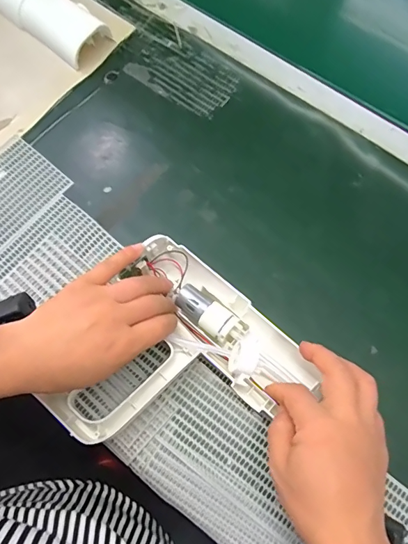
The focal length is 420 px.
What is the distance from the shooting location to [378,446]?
29.8 cm

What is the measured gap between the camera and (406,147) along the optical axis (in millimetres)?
455

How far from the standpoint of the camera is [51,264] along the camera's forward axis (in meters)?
0.42

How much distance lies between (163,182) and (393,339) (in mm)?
279

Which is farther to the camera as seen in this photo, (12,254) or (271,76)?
(271,76)

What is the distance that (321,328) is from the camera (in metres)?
0.41

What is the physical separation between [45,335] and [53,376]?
0.095 feet

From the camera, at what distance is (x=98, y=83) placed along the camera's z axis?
49.1 centimetres

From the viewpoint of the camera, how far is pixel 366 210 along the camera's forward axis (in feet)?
1.43

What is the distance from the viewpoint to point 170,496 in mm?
345

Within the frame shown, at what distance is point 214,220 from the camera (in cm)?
43.8

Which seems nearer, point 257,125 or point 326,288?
point 326,288

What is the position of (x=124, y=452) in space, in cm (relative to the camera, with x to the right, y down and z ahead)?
(-6.9, 15.6, 35.9)

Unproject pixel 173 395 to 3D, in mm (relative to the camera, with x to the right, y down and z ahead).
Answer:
(-28, 112, 375)

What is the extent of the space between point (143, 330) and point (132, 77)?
12.90 inches

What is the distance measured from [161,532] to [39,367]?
8.54 inches

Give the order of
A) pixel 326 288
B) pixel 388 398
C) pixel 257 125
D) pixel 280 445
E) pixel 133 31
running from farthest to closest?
pixel 133 31 > pixel 257 125 > pixel 326 288 > pixel 388 398 > pixel 280 445

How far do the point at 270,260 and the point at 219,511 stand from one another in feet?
0.77

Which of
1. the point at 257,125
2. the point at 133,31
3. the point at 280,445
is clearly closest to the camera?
the point at 280,445

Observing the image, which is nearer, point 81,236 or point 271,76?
point 81,236

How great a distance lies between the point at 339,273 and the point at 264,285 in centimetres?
7.7

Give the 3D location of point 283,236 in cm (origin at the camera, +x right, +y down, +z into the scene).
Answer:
(8.2, -3.7, 43.3)
